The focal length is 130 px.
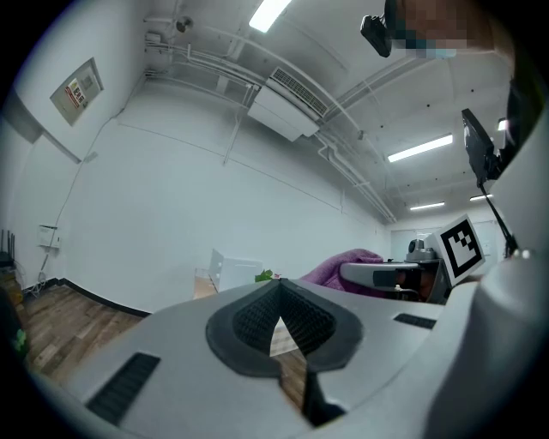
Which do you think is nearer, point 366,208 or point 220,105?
point 220,105

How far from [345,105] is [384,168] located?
2535 millimetres

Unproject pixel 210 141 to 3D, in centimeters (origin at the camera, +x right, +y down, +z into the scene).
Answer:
(-86.1, -100.2, 146.1)

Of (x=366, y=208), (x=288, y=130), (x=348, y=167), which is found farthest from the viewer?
(x=366, y=208)

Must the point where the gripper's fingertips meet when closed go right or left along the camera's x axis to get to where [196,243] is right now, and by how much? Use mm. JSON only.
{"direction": "left", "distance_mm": 886}

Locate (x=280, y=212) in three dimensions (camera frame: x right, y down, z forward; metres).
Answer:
(0.061, -0.070, 1.933)

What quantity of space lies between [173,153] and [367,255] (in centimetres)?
189.4

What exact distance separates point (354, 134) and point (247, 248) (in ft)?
10.151

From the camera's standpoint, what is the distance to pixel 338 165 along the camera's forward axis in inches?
87.50

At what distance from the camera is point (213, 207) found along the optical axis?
1436mm

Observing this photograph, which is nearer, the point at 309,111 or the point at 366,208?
the point at 309,111

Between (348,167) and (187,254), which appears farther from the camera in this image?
(348,167)

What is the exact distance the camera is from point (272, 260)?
5.835 feet

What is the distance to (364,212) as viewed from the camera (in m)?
3.672

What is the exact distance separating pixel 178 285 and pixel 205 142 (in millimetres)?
1742

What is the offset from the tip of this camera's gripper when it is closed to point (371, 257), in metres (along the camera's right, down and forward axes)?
(0.132, 0.006, 0.050)

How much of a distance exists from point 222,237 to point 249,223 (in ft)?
1.243

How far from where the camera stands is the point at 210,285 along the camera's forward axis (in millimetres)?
821

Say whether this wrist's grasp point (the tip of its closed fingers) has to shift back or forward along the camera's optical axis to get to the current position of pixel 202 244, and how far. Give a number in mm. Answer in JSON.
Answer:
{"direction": "forward", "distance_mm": 1213}

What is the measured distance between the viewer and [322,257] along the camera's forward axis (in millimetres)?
2346

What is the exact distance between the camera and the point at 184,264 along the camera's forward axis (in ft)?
3.927

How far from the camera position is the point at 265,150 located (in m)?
1.911

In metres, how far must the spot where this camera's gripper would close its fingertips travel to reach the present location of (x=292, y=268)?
2.003

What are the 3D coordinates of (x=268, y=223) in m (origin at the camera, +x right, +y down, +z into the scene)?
(-0.100, 0.091, 1.814)

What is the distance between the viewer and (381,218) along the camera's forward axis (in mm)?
4788

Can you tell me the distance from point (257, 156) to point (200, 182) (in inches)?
35.89

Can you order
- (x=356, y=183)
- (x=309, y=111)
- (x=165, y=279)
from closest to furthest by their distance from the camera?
(x=165, y=279)
(x=309, y=111)
(x=356, y=183)
